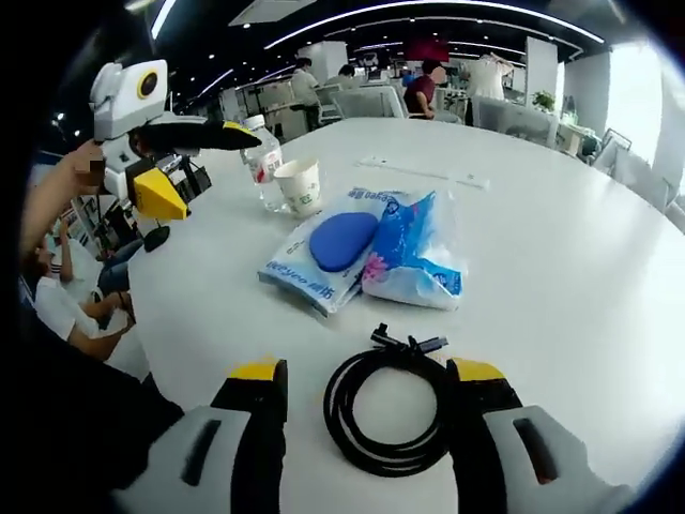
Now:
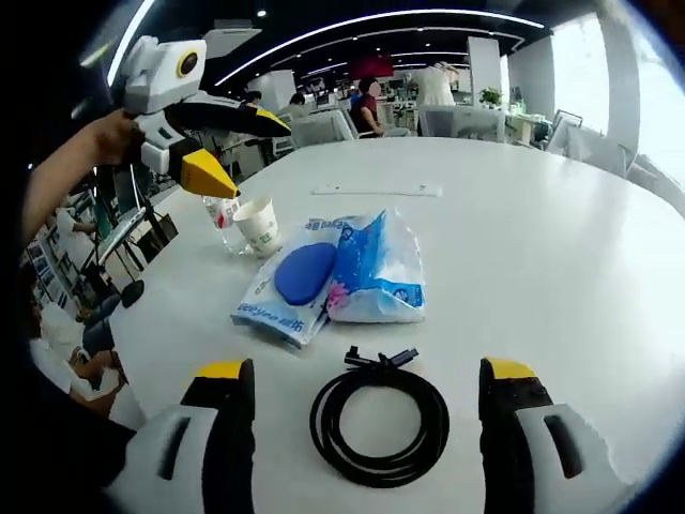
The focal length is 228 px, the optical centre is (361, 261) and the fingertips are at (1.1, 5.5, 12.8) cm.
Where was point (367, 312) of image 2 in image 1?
[403, 291]
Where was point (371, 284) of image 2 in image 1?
[414, 263]
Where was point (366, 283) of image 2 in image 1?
[409, 260]
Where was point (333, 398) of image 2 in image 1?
[351, 376]
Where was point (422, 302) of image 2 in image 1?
[459, 291]
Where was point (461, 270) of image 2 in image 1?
[500, 266]
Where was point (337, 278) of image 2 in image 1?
[377, 251]
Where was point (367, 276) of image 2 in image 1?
[410, 254]
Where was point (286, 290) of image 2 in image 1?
[320, 255]
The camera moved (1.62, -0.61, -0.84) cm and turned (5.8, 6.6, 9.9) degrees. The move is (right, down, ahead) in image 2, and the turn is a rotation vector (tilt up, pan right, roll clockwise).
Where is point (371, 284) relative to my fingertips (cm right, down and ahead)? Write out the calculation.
Same point in image 1: (414, 263)
Lens distortion: small
With the camera's turn undone = (414, 263) rotated by (-5.8, -6.6, -9.9) degrees = (389, 279)
Parallax in x = 389 - 371 = 18 px
Pixels from centre = 389 - 361 = 28 px
Depth = (focal length * move right - pixels from centre * move ahead) / parallax = (228 * 1.62 - 28 * (-0.84)) / 18 = (369.36 - (-23.52)) / 18 = 392.88 / 18 = 21.8 cm
Right of the camera = (x - centre x) * depth / focal length = (371 - 361) * 21.8 / 228 = 1.0 cm
Down from the camera = (y - centre y) * depth / focal length = (284 - 261) * 21.8 / 228 = 2.2 cm
From the fingertips = (right, down, depth) - fingertips = (1.0, 2.2, 21.8) - (1.1, 5.5, 12.8) = (-0.1, -3.3, 9.0) cm
Between the fingers? no
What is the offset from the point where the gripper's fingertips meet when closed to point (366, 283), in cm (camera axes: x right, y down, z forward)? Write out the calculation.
Same point in image 1: (409, 260)
Lens distortion: small
With the camera's turn undone = (409, 260) rotated by (-5.8, -6.6, -9.9) degrees = (383, 277)
Parallax in x = 383 - 366 = 17 px
Pixels from centre = 383 - 361 = 22 px
Depth = (focal length * move right - pixels from centre * move ahead) / parallax = (228 * 1.62 - 22 * (-0.84)) / 17 = (369.36 - (-18.48)) / 17 = 387.84 / 17 = 22.8 cm
Right of the camera = (x - centre x) * depth / focal length = (366 - 361) * 22.8 / 228 = 0.5 cm
Down from the camera = (y - centre y) * depth / focal length = (283 - 261) * 22.8 / 228 = 2.2 cm
From the fingertips = (right, down, depth) - fingertips = (0.5, 2.2, 22.8) - (1.1, 5.5, 12.8) = (-0.6, -3.3, 10.0) cm
Between the fingers? no
